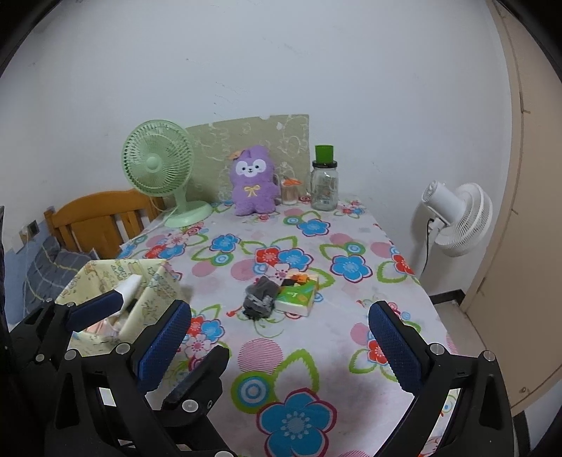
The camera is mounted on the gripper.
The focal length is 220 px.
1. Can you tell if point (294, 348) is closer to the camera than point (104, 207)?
Yes
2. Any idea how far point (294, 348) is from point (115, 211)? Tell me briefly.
Estimated: 898mm.
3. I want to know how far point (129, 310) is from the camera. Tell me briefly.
The depth is 234mm.
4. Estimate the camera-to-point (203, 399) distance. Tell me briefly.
75mm, roughly.
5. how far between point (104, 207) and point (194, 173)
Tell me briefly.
That's roughly 476mm.
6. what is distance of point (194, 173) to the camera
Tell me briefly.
Maybe 700mm.
